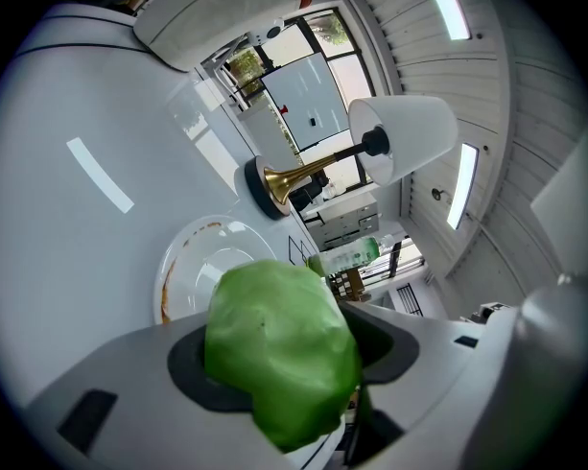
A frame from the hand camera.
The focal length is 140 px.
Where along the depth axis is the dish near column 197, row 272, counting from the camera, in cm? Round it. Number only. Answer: 9
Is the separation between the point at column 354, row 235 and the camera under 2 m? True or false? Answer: false
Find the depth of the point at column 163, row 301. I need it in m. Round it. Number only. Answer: 0.06
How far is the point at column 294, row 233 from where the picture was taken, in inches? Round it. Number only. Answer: 14
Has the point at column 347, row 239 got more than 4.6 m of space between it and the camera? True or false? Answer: false
